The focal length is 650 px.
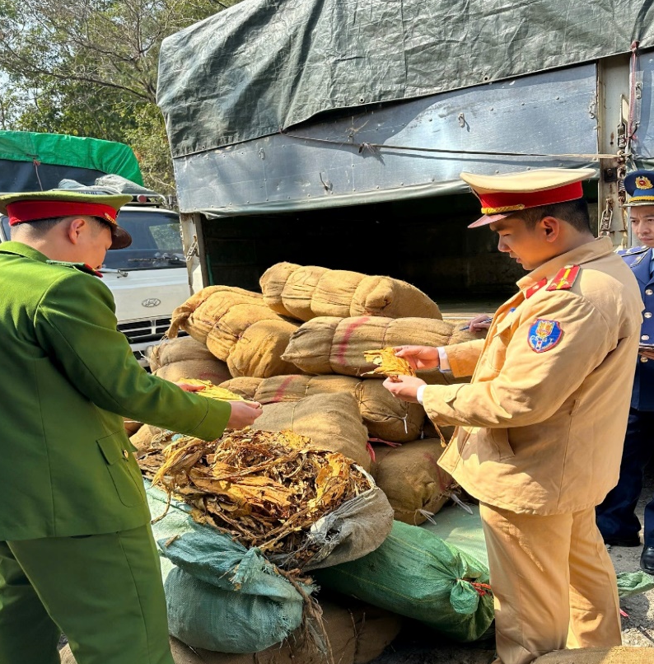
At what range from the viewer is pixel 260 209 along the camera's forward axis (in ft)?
17.3

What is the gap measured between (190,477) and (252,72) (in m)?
3.75

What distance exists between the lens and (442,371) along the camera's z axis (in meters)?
2.75

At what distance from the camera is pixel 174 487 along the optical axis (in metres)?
2.34

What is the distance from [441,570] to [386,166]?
301 centimetres

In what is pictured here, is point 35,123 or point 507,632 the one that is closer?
point 507,632

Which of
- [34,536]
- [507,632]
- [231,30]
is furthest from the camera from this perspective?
[231,30]

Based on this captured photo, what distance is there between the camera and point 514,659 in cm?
219

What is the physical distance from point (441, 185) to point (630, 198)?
1.28 metres

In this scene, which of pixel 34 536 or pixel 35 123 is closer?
pixel 34 536

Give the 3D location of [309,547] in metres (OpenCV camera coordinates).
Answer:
(-0.06, 0.74, 2.24)

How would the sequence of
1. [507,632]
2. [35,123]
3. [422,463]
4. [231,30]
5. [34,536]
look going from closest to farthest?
[34,536], [507,632], [422,463], [231,30], [35,123]

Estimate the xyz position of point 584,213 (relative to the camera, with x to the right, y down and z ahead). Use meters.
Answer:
(0.84, -0.38, 2.11)

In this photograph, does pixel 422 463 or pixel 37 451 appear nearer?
pixel 37 451

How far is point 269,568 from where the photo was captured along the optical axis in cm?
214

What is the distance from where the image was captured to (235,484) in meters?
2.39

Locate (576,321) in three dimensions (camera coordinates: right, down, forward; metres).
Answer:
(0.72, -0.03, 1.87)

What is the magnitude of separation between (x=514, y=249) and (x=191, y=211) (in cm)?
409

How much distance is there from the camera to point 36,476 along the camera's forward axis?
1.86m

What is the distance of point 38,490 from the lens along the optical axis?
1.86 m

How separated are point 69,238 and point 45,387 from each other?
1.59ft

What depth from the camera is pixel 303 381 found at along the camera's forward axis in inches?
151

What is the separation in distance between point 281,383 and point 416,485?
1013 millimetres
